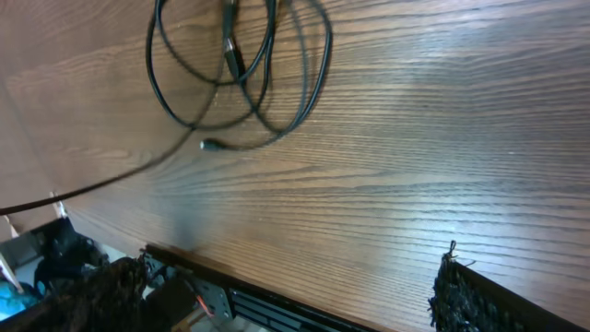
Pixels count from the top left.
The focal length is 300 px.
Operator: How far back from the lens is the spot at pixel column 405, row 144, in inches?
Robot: 9.9
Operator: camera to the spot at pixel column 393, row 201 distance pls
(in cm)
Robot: 27.7
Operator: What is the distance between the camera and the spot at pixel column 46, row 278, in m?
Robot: 3.389
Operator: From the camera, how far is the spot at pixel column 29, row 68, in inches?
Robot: 23.9
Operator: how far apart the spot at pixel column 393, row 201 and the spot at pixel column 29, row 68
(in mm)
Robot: 750
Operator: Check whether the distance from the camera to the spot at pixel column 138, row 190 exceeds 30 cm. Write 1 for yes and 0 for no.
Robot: 1
